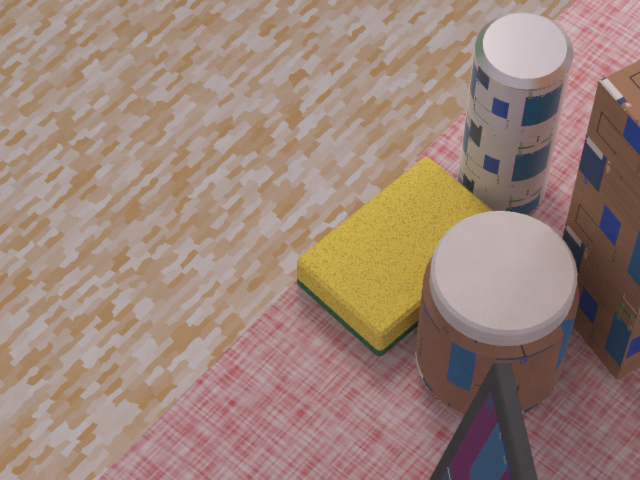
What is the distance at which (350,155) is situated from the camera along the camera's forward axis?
2171mm

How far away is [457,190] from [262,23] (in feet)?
4.263

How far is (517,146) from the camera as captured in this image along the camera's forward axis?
3.188 ft

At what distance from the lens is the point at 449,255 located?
91.3 cm

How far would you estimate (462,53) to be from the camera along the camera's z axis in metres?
2.260

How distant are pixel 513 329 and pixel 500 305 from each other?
0.015 meters

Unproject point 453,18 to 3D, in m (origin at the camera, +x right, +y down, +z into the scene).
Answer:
(0.174, -0.289, 2.291)

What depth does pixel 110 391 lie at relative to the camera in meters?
1.990

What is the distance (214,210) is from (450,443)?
4.381ft

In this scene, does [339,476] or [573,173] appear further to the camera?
[573,173]

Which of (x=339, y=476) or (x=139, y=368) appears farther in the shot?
(x=139, y=368)

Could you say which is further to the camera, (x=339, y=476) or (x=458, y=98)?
(x=458, y=98)

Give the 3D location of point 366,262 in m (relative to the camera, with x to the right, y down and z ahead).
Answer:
(0.026, 0.013, 0.992)

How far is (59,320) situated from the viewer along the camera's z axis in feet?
6.692

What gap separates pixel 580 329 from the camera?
0.993 m

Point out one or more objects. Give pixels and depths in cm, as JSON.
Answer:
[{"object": "can", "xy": [514, 110], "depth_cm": 94.5}]

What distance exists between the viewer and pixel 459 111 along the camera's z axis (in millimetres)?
2209

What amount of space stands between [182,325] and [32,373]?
18.0 cm
